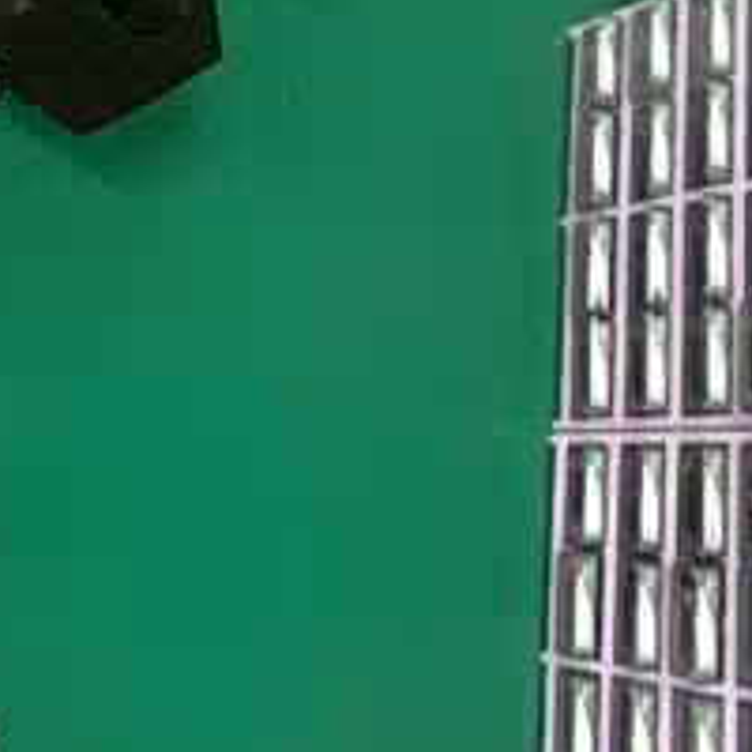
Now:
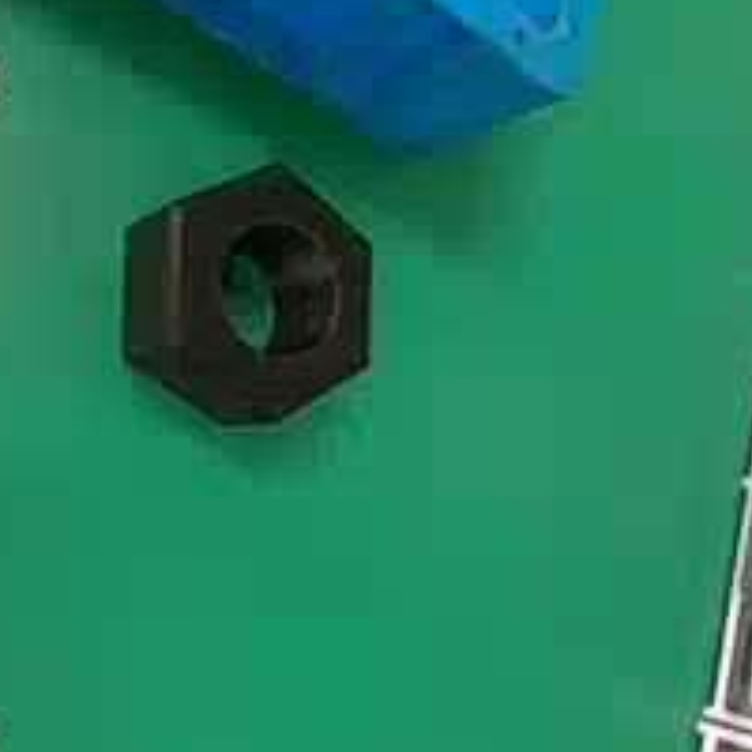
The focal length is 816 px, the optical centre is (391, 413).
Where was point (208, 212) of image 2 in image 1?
out of view
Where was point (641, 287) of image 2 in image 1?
[453, 30]
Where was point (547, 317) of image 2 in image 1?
[373, 52]
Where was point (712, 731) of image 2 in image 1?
[562, 439]
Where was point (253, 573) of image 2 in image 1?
[138, 288]
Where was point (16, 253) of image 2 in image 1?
out of view
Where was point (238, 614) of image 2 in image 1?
[131, 328]
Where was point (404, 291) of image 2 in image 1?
[236, 14]
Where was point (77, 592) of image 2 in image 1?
out of view
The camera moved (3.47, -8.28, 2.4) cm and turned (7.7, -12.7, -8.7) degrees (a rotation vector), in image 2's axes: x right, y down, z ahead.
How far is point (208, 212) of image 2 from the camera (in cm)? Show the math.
Same point in image 1: out of view, so can't triangulate
Estimated depth: about 28.1 cm
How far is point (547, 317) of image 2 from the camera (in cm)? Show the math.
Same point in image 1: (373, 52)
Lens distortion: small
Without the rotation = (373, 52) rotated by (-7.7, 12.7, 8.7) degrees = (598, 184)
Parallax in y = 184 - 317 = -133 px
Pixels from centre = 184 - 413 = -229 px
Depth = (focal length * move down - pixels from centre * move ahead) / parallax = (816 * (-8.28) - (-229) * 2.4) / (-133) = (-6756.48 - (-549.6)) / (-133) = -6206.88 / (-133) = 46.7 cm
